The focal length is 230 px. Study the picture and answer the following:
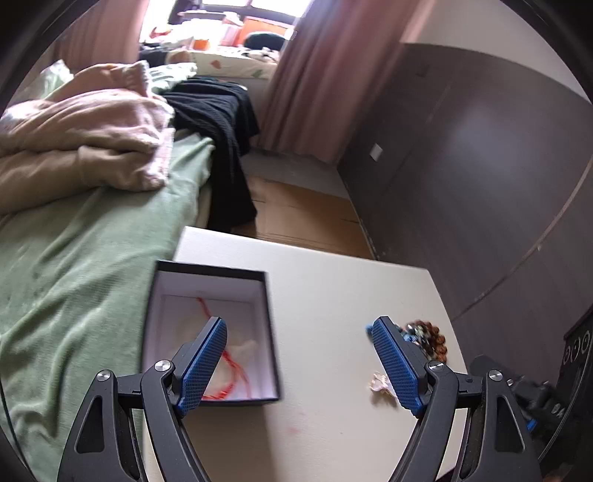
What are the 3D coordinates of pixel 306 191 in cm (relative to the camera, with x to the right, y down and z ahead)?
(4.9, -39.0, 129.9)

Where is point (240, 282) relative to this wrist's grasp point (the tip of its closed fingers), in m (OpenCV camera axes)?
(-0.053, -0.012, 0.075)

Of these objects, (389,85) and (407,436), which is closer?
(407,436)

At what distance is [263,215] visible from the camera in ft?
3.39

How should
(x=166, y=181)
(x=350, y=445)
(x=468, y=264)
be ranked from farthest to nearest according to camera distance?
(x=468, y=264)
(x=166, y=181)
(x=350, y=445)

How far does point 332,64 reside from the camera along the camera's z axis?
100.2cm

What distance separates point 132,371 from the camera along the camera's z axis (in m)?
0.15

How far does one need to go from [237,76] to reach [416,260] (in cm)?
149.0

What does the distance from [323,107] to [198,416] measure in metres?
1.59

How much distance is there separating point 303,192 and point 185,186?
98.6 centimetres

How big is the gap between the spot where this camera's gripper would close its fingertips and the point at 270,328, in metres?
0.05

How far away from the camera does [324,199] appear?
130.5cm

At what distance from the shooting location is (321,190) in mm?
1368

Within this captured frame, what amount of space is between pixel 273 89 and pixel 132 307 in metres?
1.40

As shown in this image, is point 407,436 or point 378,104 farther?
point 378,104

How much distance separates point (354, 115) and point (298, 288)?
144.7 cm

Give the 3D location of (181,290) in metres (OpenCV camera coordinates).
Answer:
(-0.115, 0.032, 0.203)

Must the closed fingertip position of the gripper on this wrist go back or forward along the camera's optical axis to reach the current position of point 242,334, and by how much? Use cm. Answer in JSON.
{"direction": "forward", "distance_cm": 8.1}

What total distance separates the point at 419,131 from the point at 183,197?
1043 mm

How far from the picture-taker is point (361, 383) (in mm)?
220

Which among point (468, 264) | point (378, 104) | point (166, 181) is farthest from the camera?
point (378, 104)

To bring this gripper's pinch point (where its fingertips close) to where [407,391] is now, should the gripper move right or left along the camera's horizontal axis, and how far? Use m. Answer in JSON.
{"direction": "right", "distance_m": 0.039}

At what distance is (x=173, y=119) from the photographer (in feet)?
1.36

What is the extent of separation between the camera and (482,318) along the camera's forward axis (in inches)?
20.11

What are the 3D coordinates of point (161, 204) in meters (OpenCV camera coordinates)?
(-0.209, -0.083, 0.298)

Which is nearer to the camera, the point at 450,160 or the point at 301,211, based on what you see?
the point at 450,160

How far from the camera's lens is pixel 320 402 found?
19.4cm
